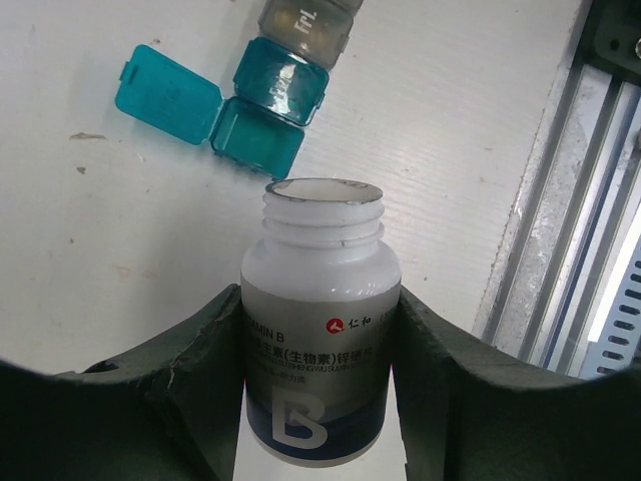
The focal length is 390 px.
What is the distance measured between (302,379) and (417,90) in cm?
17.1

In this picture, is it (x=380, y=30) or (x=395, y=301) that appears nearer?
(x=395, y=301)

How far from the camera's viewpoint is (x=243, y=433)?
8.70 inches

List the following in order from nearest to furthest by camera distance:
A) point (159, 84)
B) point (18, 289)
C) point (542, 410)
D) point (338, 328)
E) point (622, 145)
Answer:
point (542, 410), point (338, 328), point (159, 84), point (18, 289), point (622, 145)

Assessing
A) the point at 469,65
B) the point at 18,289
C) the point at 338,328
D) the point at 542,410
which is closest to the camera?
the point at 542,410

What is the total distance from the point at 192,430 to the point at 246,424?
0.507 ft

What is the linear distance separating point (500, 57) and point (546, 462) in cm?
23.1

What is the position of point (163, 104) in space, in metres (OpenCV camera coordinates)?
(-0.067, -0.059, 0.165)

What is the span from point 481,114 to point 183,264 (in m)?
0.185

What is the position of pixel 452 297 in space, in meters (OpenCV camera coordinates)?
(0.078, 0.031, 0.234)

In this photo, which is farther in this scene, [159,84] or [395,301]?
[159,84]

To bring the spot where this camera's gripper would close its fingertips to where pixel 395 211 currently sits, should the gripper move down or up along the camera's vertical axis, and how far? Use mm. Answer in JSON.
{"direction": "up", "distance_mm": 36}

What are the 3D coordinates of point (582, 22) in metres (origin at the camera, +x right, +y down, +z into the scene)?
(0.154, -0.131, 0.229)

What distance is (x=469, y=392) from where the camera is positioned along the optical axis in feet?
0.209

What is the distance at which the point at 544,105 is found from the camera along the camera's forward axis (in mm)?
230

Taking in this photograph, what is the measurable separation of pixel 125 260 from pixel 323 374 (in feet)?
0.448

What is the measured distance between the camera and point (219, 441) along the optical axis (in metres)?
0.100

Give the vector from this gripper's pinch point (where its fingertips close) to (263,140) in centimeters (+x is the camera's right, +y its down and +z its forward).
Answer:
(-2.7, -6.6, 3.3)

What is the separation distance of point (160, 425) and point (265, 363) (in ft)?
0.164

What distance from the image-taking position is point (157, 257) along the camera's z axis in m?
0.201

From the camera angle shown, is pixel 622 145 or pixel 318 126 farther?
pixel 622 145

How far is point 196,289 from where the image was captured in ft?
0.678

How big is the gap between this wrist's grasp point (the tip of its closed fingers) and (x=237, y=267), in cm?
7.5

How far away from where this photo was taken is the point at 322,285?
0.104 meters

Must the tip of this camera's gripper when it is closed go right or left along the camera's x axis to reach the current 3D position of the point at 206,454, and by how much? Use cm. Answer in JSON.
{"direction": "left", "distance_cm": 2.6}

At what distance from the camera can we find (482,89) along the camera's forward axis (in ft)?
0.726

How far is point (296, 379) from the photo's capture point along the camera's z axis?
0.111 metres
